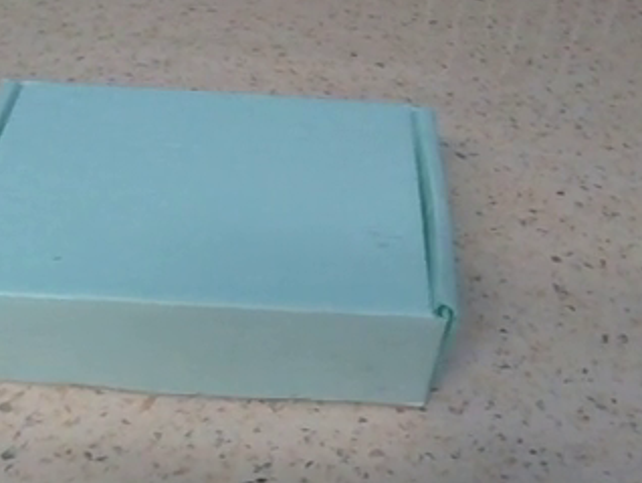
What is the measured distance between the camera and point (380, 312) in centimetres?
21.8

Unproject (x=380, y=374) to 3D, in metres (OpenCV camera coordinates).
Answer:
(0.018, 0.040, 0.235)

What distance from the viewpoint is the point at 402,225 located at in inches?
9.60

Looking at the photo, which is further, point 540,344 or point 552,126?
point 552,126

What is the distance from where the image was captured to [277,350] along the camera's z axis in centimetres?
22.8

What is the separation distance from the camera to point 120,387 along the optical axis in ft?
0.79

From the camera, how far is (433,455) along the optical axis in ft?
0.77

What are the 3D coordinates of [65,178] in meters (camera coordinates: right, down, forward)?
(-0.080, -0.019, 0.250)

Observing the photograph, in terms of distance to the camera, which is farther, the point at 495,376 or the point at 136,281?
the point at 495,376

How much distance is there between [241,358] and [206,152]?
0.07 metres

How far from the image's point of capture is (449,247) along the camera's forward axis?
24.0cm

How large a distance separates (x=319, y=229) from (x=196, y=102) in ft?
0.25

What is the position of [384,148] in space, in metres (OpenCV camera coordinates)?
(0.021, -0.031, 0.271)

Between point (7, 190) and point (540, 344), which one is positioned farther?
point (540, 344)

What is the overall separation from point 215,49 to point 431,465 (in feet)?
0.78

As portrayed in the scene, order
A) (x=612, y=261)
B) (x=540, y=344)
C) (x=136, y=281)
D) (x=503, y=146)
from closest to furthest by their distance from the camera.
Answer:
(x=136, y=281)
(x=540, y=344)
(x=612, y=261)
(x=503, y=146)

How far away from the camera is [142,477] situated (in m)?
0.22

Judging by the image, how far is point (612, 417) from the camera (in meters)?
0.25

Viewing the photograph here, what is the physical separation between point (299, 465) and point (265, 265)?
6.0 cm

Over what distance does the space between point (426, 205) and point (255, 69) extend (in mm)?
156

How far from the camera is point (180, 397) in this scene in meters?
0.24

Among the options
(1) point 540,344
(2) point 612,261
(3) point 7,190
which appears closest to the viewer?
(3) point 7,190
